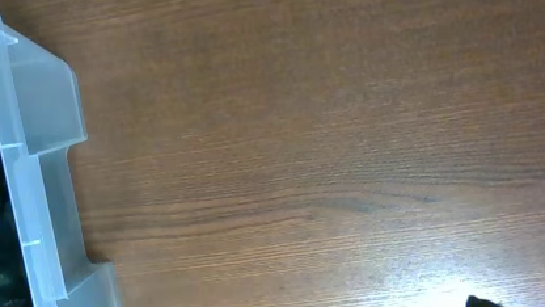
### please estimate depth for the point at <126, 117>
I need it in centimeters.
33.5 cm

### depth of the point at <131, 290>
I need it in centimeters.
34.3 cm

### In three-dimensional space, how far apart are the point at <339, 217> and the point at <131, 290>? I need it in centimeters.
18.4 cm

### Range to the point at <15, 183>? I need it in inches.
8.0 in

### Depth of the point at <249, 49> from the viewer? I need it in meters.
0.337 m

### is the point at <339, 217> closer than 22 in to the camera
Yes

